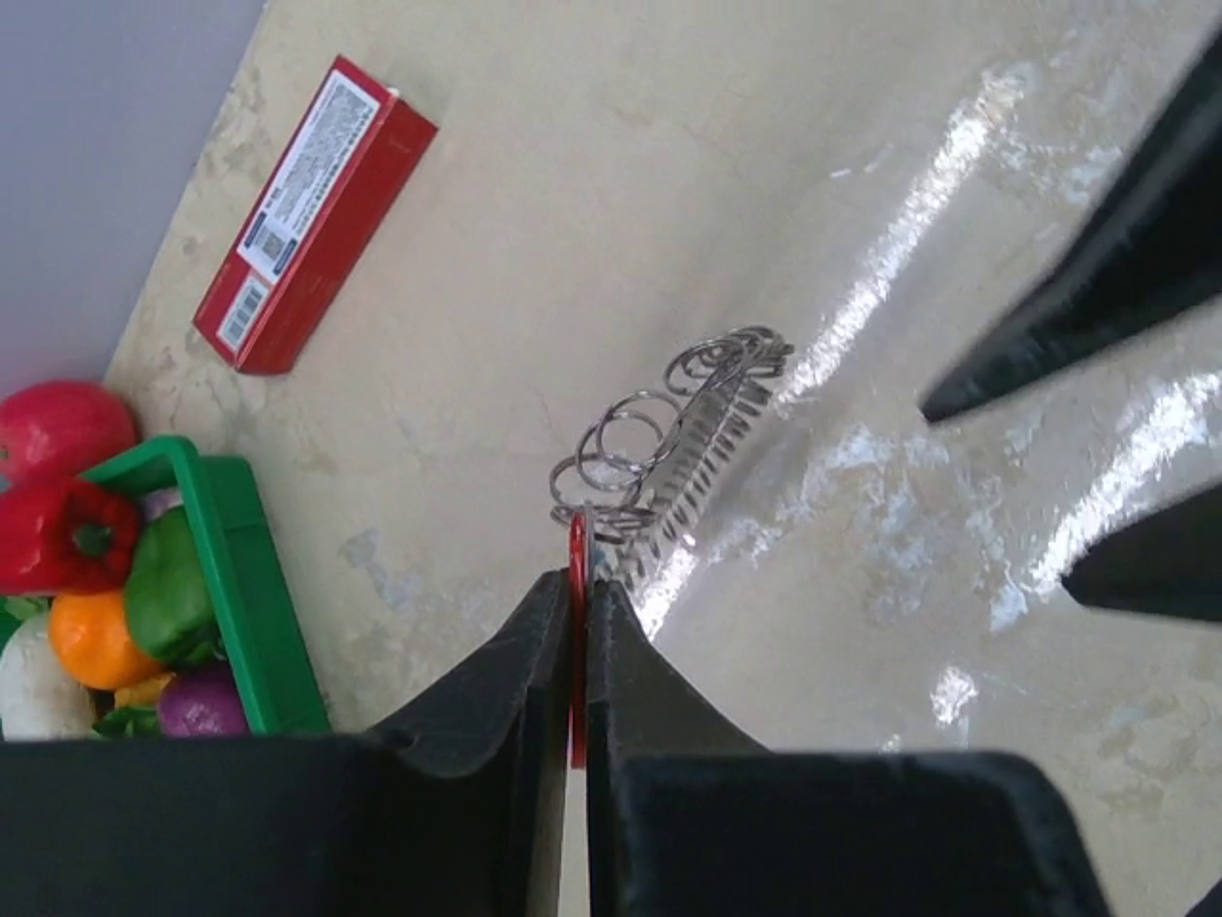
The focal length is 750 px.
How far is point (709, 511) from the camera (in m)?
0.40
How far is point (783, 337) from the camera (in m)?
0.38
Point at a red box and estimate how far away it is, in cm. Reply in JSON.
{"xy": [358, 144], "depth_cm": 40.8}
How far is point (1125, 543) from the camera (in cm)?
12.2
